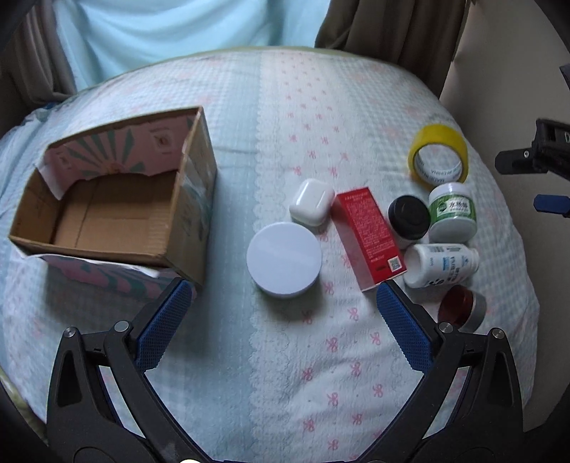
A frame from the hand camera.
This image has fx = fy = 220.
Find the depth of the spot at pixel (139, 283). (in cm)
15.9
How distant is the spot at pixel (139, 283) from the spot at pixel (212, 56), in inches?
23.7
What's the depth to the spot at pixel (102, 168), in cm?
24.3
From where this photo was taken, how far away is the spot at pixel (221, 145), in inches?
11.7
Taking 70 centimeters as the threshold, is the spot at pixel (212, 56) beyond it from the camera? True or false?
False.
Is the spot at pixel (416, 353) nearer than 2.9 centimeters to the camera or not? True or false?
False.
